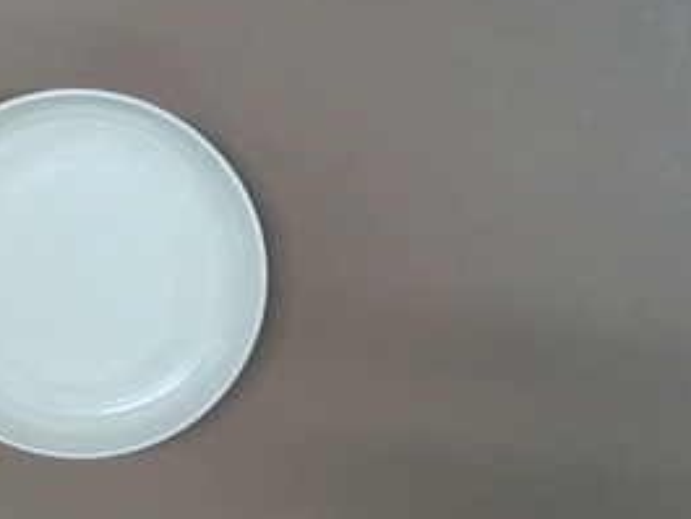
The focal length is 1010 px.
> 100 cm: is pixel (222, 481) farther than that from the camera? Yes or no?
No.
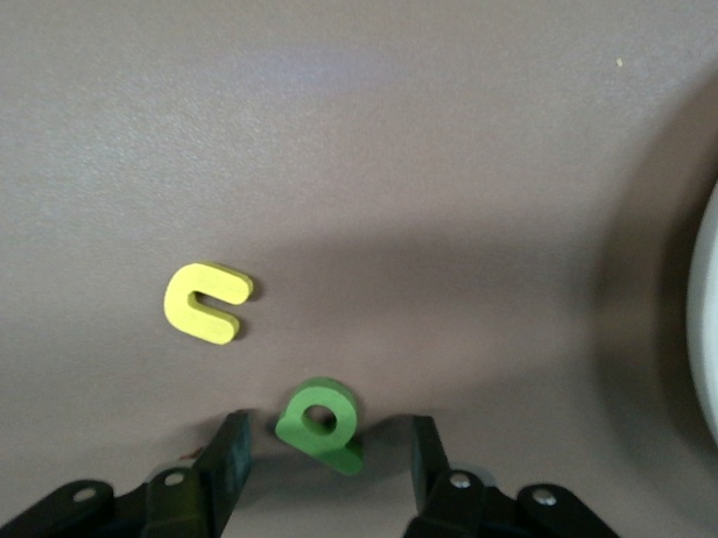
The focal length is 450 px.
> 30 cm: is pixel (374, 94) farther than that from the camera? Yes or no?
No.
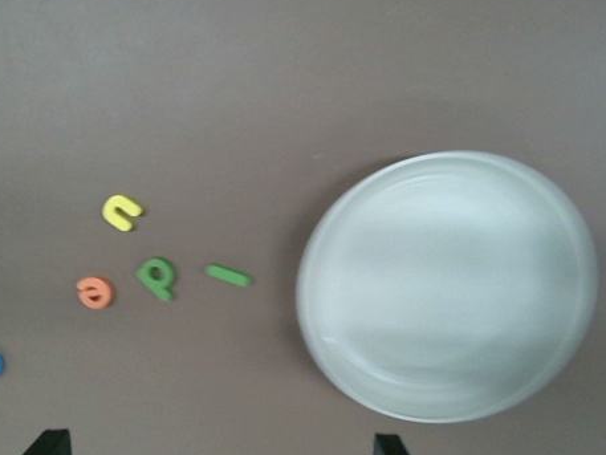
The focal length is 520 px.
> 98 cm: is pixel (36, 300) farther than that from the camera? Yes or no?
No.
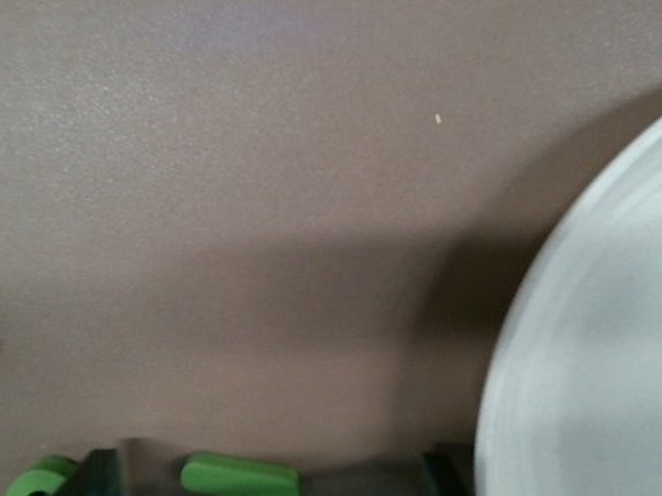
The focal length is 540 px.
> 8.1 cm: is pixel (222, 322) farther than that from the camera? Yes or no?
Yes.
